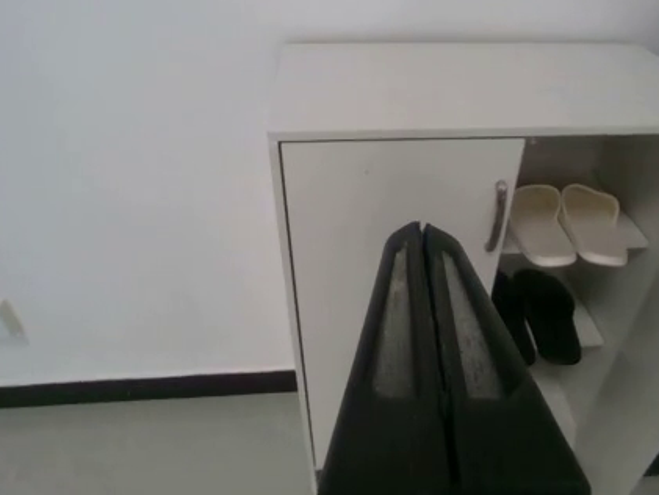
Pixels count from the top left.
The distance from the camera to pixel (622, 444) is 25.3 inches.
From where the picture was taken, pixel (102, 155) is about 27.2 inches away.
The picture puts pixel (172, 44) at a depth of 23.9 inches.
